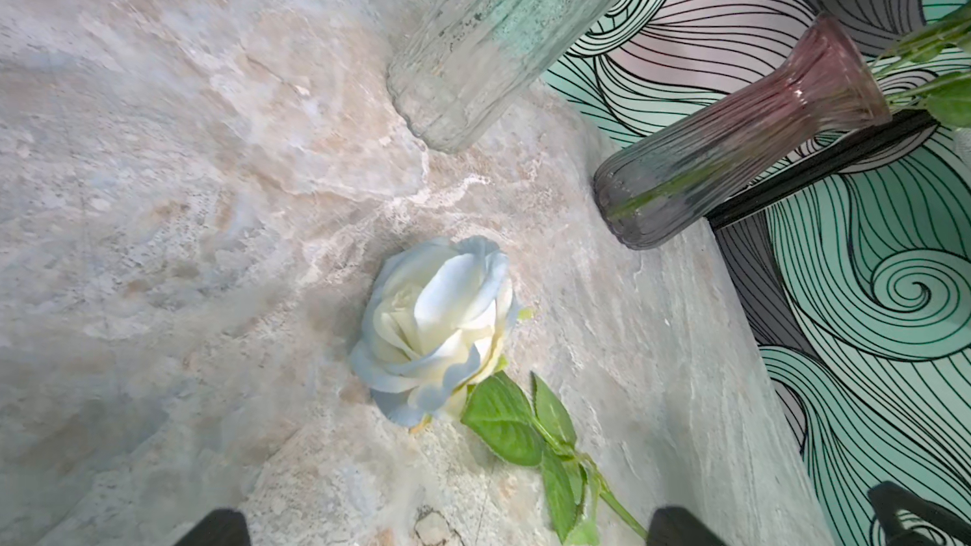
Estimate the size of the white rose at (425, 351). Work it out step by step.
Real size ~ 8.4 cm
Opposite edges: (398, 422), (470, 238)
Size in the image = sqrt((470 - 398)**2 + (422 - 238)**2) = 198 px
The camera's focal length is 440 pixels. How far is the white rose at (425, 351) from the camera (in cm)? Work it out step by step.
Depth = focal length * real size / size in the image = 440 * 8.4 / 198 = 18.7 cm
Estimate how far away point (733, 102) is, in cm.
38.7
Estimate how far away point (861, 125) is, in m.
0.345
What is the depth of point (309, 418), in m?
0.178
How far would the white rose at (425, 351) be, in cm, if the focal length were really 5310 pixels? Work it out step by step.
Depth = focal length * real size / size in the image = 5310 * 8.4 / 198 = 225.3 cm
